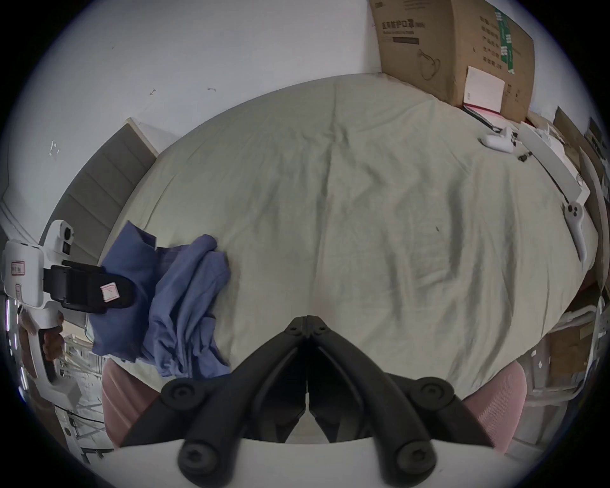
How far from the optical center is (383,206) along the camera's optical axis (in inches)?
7.92

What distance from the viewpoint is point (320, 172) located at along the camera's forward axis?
0.26 metres

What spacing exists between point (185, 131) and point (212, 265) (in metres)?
1.16

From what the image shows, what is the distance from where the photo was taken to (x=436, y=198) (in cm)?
18.7

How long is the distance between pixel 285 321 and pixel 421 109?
54.2 cm

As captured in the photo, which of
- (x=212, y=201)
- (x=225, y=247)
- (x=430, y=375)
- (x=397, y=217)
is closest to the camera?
(x=430, y=375)

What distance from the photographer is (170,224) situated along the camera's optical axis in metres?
0.31

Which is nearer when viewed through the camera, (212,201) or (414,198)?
(414,198)

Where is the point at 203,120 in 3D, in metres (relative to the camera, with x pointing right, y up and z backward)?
(-0.610, 0.743, -0.809)

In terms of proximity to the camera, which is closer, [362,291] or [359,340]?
[359,340]

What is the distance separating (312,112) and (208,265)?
1.445 feet

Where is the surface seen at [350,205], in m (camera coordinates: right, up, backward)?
(0.056, 0.048, -0.214)

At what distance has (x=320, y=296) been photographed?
171 millimetres

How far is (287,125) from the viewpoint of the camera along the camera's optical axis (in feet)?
1.26

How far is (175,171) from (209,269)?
0.52m

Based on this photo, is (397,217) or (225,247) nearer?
(397,217)

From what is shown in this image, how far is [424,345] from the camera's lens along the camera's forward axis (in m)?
0.12

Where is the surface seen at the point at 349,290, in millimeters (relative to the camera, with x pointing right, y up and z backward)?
(43, -45, -166)

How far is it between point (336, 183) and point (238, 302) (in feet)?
0.65

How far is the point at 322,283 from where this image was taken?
0.18 metres

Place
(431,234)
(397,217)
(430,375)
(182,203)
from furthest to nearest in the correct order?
(182,203) → (397,217) → (431,234) → (430,375)

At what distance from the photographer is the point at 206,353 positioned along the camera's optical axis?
16.1cm

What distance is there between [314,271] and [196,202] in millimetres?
288
